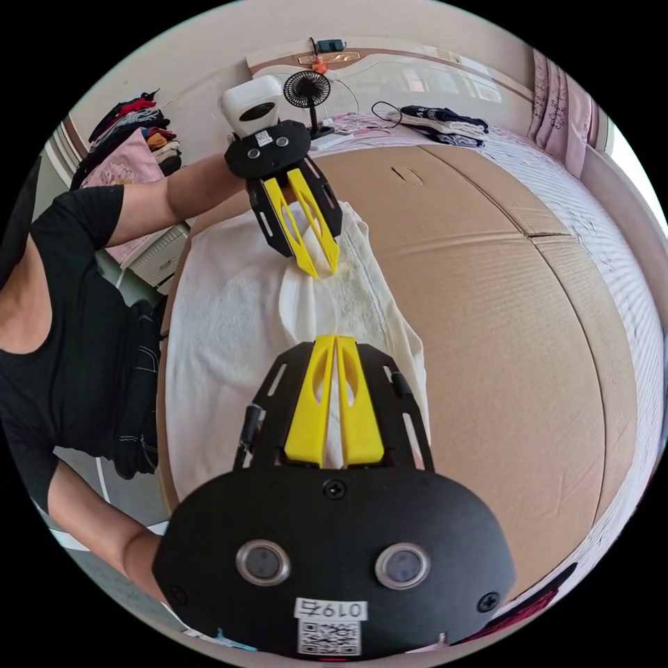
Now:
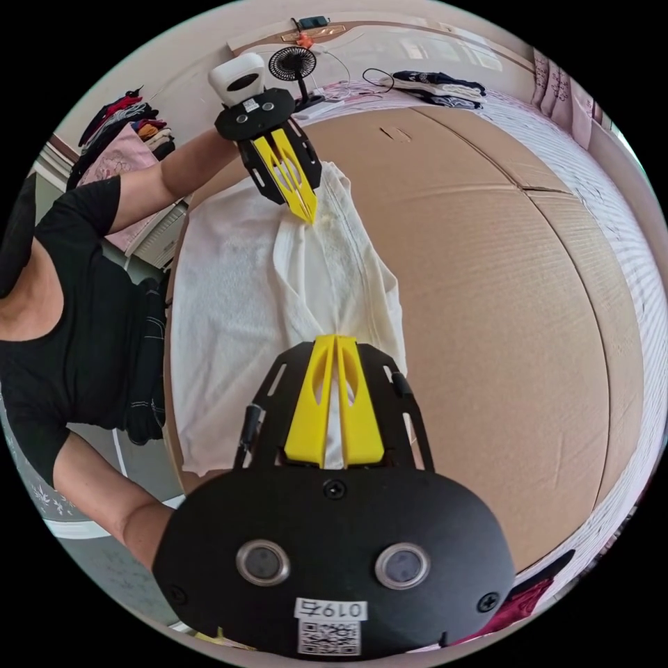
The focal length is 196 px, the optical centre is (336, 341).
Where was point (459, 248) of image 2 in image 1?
[476, 305]
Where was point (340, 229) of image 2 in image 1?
[360, 280]
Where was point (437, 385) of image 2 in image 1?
[456, 446]
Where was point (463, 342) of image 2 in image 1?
[480, 402]
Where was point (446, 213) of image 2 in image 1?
[462, 267]
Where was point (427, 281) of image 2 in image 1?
[448, 341]
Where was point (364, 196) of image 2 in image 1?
[382, 244]
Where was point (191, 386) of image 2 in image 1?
[188, 436]
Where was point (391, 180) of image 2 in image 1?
[407, 228]
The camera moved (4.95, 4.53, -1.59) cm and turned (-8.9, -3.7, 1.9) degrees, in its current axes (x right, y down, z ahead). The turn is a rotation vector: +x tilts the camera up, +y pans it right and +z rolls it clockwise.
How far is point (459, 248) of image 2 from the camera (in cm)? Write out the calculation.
Same point in image 1: (476, 305)
Lens distortion: too large to triangulate
Depth by eye: about 27.8 cm
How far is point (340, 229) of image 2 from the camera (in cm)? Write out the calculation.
Same point in image 1: (360, 280)
Lens distortion: too large to triangulate
Depth by eye: about 31.4 cm
